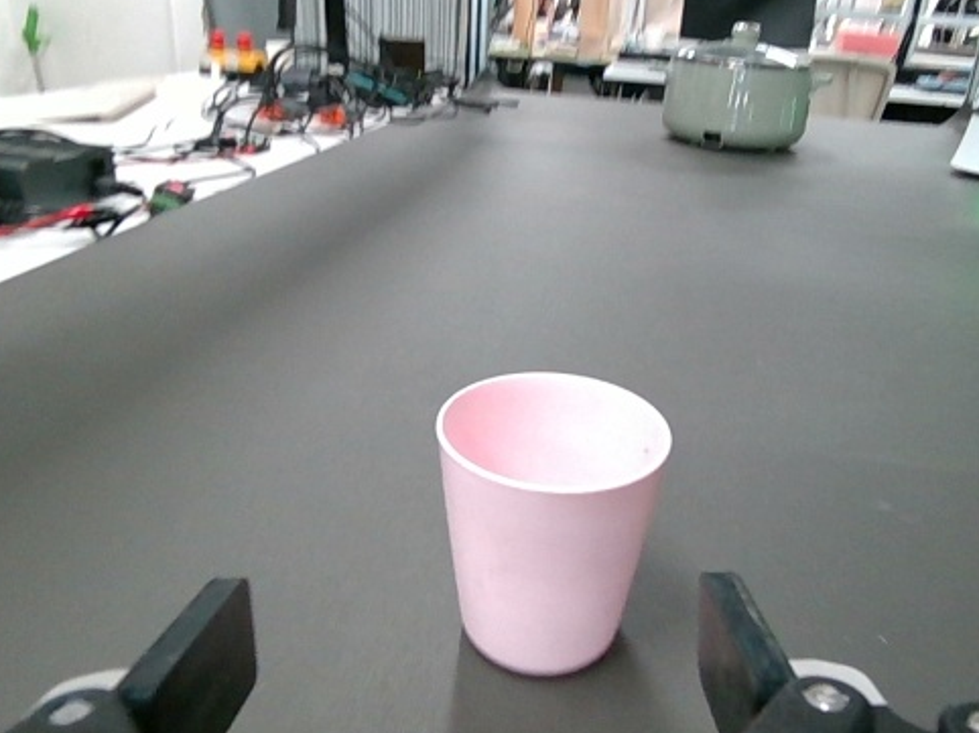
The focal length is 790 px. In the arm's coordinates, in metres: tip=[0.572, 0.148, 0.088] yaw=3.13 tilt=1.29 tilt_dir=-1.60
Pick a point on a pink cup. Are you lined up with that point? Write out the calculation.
Pink cup: pixel (553, 457)
Spot straight below the gripper: below the picture
Error right in the picture ~ 0.021 m
Error up in the picture ~ 0.119 m
Picture right, in the arm's axes = (cos(yaw), sin(yaw)) = (cos(3.13), sin(3.13)) = (-1.000, 0.012)
Picture up, in the arm's axes = (-sin(yaw), cos(yaw)) = (-0.012, -1.000)
Move = error right * picture right + error up * picture up = 0.021 * (-1.000, 0.012) + 0.119 * (-0.012, -1.000) = (-0.022, -0.119) m
Target = tip + move = (0.572, 0.148) + (-0.022, -0.119) = (0.550, 0.029) m
Length of the move = sqrt((-0.022)**2 + (-0.119)**2) = 0.121 m
Lined up (within 0.02 m)? 0.121 >= 0.02, so no
